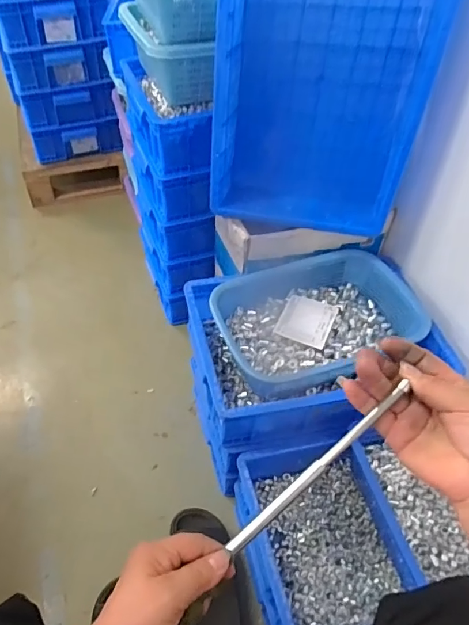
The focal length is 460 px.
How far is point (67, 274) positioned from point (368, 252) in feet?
2.825

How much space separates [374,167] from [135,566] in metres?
0.764

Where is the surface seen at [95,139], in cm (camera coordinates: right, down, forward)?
(-45.1, -53.7, 152.4)

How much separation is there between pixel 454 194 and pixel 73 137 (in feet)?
3.789

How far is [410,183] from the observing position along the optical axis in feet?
2.952

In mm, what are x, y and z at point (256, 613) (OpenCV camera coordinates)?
(38, 518, 726)

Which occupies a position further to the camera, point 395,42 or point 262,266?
point 262,266

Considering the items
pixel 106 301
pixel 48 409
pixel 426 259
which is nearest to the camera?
pixel 426 259

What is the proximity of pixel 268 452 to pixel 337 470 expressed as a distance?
0.152 m

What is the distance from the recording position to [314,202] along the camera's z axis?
2.967 ft

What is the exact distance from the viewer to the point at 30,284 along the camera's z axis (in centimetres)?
126.6

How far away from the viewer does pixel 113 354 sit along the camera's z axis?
45.07 inches

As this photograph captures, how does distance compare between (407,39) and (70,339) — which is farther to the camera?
(70,339)

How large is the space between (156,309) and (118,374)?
0.762 ft

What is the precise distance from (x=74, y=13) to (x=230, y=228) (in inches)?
32.82

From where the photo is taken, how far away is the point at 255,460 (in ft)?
2.433

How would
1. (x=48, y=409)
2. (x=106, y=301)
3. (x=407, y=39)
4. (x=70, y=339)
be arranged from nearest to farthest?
(x=407, y=39) < (x=48, y=409) < (x=70, y=339) < (x=106, y=301)

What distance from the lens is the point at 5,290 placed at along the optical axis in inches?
48.90

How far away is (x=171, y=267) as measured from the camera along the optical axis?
1.092 metres

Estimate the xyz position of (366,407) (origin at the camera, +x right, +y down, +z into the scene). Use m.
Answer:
(0.107, 0.081, 0.384)

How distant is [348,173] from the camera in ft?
2.896

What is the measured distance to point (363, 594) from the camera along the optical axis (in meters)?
0.672
